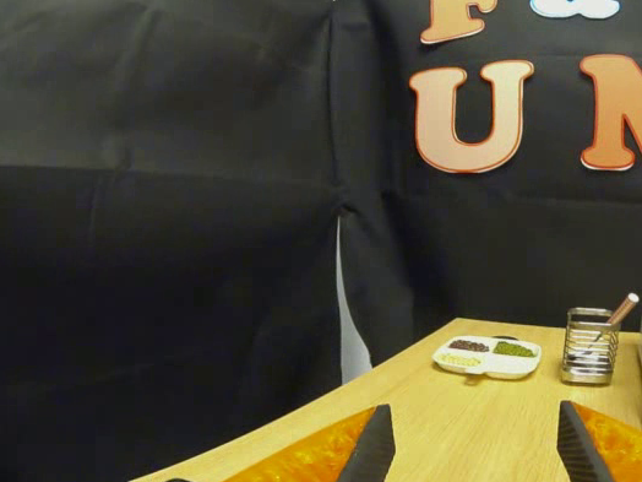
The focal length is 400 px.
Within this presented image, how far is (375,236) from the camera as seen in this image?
1.036 m

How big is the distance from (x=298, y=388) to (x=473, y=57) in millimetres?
1016

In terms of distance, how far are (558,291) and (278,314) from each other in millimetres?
642

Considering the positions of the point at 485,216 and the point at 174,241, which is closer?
the point at 174,241

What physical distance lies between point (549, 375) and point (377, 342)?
0.637 m

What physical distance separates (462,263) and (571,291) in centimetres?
27.4

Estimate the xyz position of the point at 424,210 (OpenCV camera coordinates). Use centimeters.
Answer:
(25.1, -8.6, 93.2)

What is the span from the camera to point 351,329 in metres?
1.058

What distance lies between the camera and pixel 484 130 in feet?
2.664

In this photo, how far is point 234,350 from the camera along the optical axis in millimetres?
786

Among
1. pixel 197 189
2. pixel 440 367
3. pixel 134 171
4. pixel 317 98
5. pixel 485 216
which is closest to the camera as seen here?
pixel 440 367

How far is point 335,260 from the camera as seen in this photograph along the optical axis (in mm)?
1015

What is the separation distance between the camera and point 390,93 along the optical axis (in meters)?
0.969

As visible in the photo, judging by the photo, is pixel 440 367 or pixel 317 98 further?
pixel 317 98

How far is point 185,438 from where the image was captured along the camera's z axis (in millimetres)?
677

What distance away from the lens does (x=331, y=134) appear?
1022 mm

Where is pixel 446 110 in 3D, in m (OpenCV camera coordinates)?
(0.282, -0.358, 0.860)

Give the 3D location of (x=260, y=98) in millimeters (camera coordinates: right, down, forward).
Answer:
(-159, -354, 836)

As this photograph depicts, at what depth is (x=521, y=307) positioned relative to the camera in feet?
2.702

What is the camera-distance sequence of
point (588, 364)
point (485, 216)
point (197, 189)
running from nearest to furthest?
point (588, 364) → point (197, 189) → point (485, 216)

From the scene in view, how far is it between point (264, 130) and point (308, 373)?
65.4 centimetres

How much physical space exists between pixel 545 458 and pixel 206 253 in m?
0.652

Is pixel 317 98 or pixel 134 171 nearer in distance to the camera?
pixel 134 171
